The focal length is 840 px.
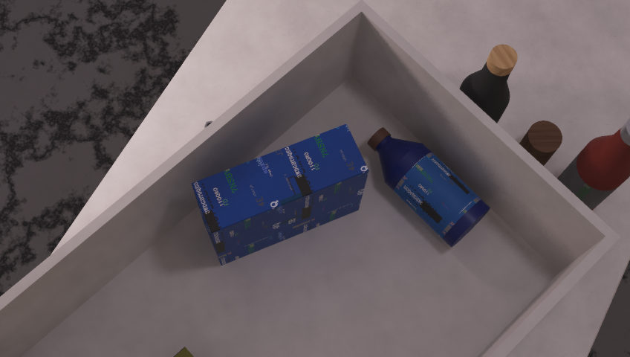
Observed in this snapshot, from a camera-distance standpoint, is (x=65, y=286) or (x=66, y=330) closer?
(x=65, y=286)

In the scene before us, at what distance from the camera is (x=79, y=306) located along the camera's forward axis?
1.03m

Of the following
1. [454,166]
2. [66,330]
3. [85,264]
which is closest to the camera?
[85,264]

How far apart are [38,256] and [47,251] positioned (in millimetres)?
22

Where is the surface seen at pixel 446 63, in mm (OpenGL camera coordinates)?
(182, 159, -1168)

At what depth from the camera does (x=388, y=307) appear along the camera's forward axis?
1.05 meters

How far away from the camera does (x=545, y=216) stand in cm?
99.0

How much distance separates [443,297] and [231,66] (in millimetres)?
421

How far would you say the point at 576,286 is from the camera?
41.96 inches

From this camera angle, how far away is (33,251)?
198.7 cm

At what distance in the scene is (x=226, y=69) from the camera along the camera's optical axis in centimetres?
115.4

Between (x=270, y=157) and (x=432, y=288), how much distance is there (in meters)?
0.28

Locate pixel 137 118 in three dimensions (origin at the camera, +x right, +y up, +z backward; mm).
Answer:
(-446, 150, -2111)

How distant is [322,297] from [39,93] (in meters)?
1.34

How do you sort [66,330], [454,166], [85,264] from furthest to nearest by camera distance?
[454,166], [66,330], [85,264]

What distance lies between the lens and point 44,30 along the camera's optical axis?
2.19 m

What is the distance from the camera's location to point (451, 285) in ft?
3.47

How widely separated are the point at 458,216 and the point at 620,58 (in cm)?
36.9

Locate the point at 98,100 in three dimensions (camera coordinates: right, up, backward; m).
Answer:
(-0.546, 0.198, -2.125)

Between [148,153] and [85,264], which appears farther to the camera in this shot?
[148,153]

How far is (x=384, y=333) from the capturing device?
1.03 m

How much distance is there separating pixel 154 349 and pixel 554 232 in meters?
0.50
